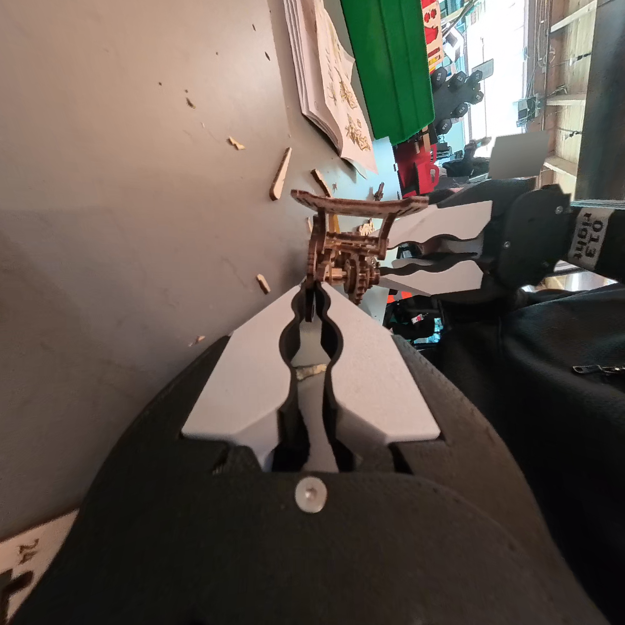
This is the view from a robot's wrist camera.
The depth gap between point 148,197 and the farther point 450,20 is 4.33 metres.
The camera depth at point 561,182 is 4.57 metres.
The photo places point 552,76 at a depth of 4.84 metres.
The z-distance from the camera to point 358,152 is 0.32 metres.
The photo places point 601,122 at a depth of 2.99 metres.
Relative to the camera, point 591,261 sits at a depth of 0.18 metres.
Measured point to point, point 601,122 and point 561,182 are 1.90 metres apart.
